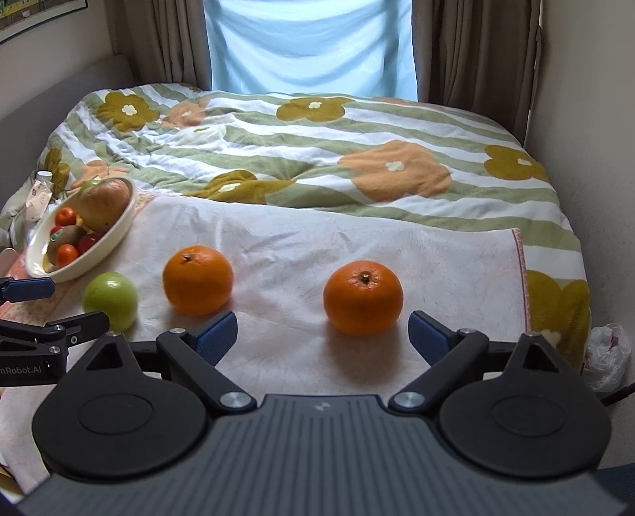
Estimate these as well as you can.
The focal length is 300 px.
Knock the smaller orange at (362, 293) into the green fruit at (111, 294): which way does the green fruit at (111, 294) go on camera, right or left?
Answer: Left.
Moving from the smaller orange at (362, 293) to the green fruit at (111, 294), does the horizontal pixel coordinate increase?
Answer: No.
